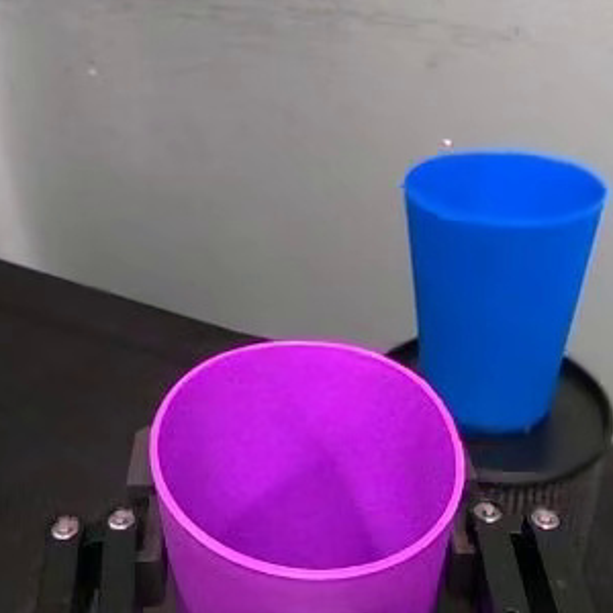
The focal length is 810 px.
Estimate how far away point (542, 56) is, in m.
0.636
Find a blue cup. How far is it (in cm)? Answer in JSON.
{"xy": [501, 223], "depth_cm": 23.2}
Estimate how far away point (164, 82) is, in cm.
84.6
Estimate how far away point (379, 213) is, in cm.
76.5
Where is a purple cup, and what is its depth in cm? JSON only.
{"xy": [307, 458], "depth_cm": 15.0}
